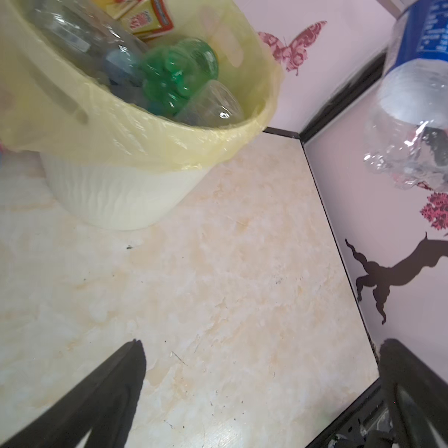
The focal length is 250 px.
> Please find the distance between the label located at [431, 17] and the gripper's fingertips. I need it in mm. Digits only.
174
> Shift needed to aim at the green bottle, excluding any forward motion (mm)? Digits only. Count right and down as positive.
[-80, -98]
> How much more forward travel do the fingers need to be level with the green bottle (mm)? Digits only.
237
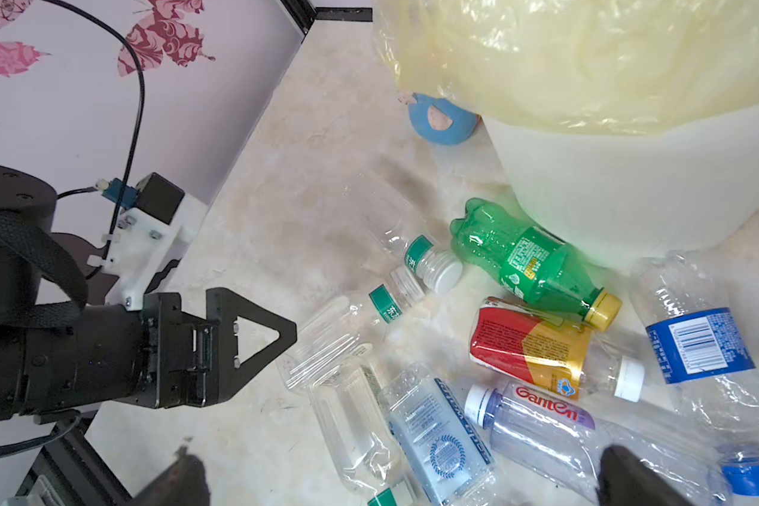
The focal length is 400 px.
> Please find the distance between the green bottle and the gripper's fingertips. I need it in mm. Digits only.
278
> Shift needed to aim at the bin located at [663, 43], excluding any forward motion (mm)? Digits only. Use signs: + is right and down.
[86, -83]
> How much more forward travel do the fingers need to be level with the bin located at [663, 43] (mm)? Digits only.
79
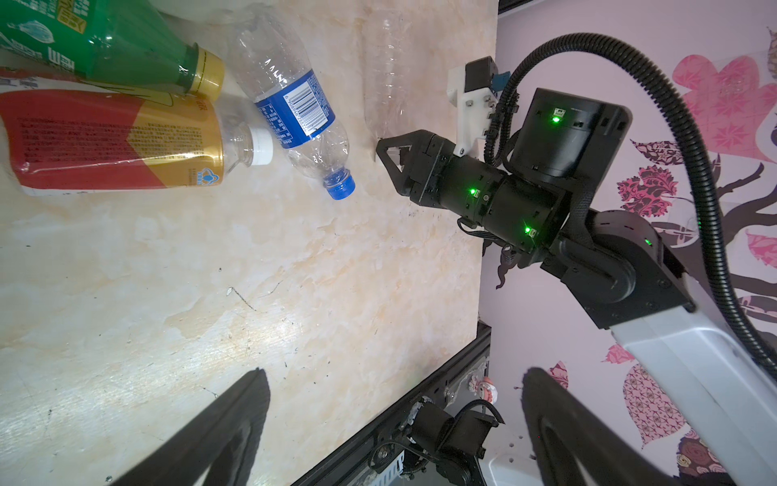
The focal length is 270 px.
> Please find the distance between the blue-labelled bottle located at [268, 63] and the gripper's fingertips. I need it in mm. Digits only.
228
> Shift needed to aim at the green bottle located at [109, 41], excluding any forward motion (mm)? Digits only. Use signs: + is right and down.
[-149, -107]
> How much more forward travel do the fingers need to be level with the green bottle located at [109, 41] (mm)? Digits only.
112
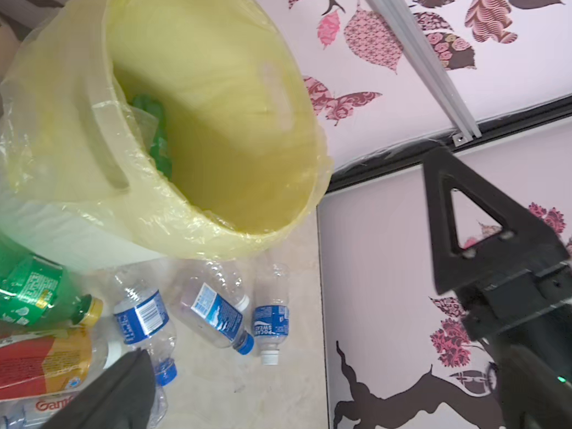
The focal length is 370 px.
> Please find the distance between the yellow bag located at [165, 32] and the gripper's fingertips. I need it in mm. Digits only.
424
